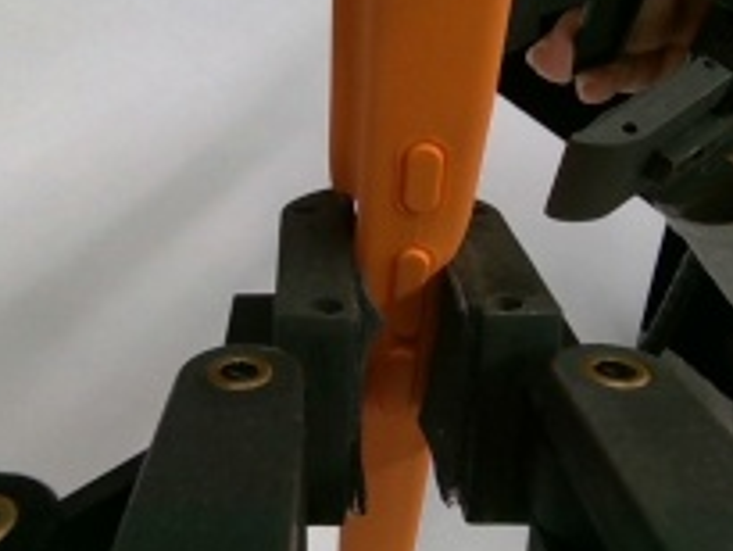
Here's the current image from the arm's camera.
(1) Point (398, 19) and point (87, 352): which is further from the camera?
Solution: Point (87, 352).
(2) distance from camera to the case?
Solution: It's 87 millimeters away.
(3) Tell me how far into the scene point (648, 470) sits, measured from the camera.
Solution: Around 62 millimeters.
